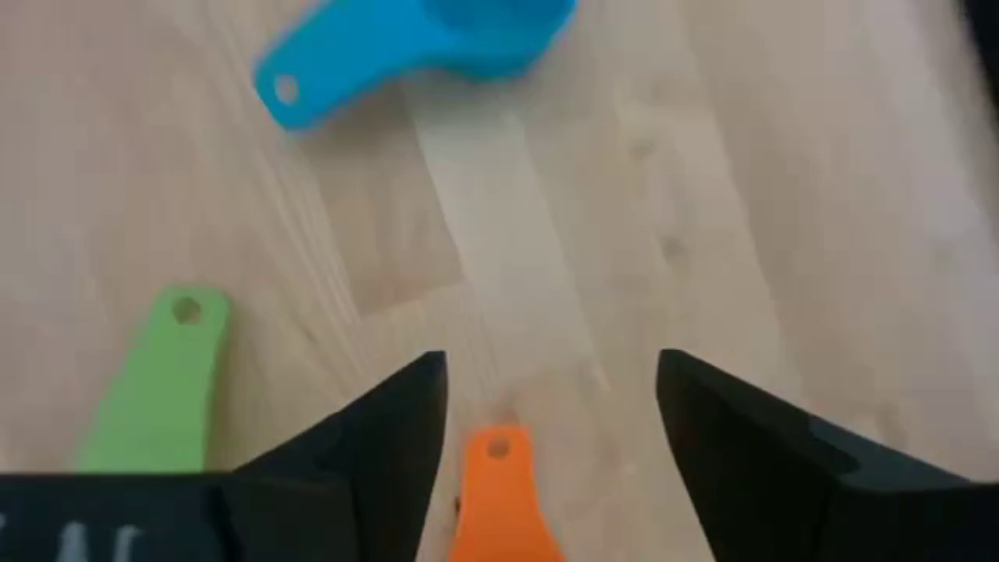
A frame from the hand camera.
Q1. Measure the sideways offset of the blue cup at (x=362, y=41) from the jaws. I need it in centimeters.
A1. left: 6.0

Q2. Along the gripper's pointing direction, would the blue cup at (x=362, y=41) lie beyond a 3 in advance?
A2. Yes.

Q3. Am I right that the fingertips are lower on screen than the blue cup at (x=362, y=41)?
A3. Yes.

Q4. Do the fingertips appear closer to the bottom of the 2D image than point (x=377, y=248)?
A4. Yes.

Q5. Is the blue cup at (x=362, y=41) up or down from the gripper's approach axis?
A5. up

